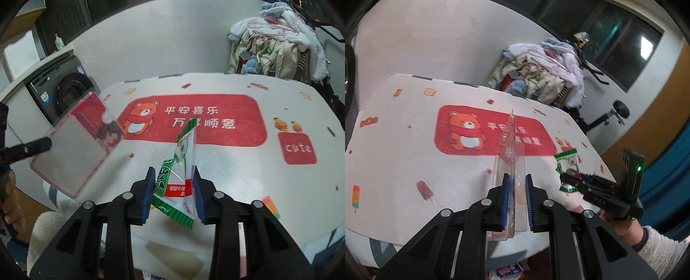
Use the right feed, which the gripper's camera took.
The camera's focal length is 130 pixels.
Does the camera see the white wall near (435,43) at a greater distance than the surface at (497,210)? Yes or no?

yes

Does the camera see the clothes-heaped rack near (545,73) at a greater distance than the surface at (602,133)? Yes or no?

no

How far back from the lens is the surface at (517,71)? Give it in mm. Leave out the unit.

1005

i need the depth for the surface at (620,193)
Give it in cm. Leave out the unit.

16.1

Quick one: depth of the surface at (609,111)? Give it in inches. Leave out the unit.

40.3

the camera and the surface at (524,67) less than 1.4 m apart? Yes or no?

yes

